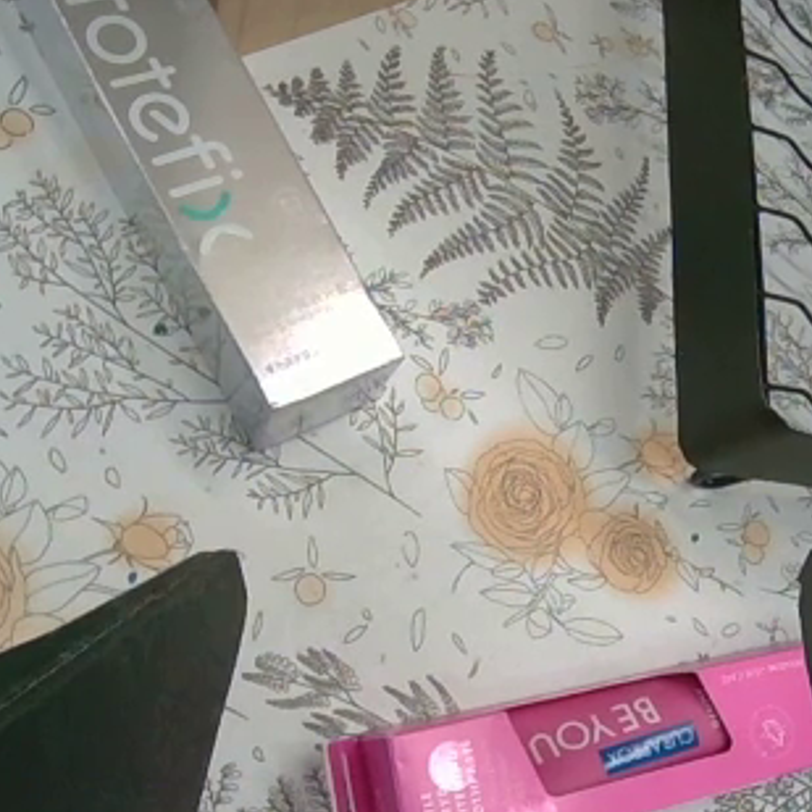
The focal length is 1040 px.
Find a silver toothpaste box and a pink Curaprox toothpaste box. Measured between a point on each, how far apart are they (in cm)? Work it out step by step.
Silver toothpaste box: at (195, 156), depth ≈ 29.2 cm
Pink Curaprox toothpaste box: at (434, 797), depth ≈ 26.9 cm
Offset across the image ≈ 18.7 cm
Depth offset = 29.2 - 26.9 = 2.3 cm
Distance = √(offset across the image² + depth offset²) = √(18.7² + 2.3²) = 18.8 cm
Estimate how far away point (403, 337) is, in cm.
34.2
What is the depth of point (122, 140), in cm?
28.8
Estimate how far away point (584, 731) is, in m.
0.298
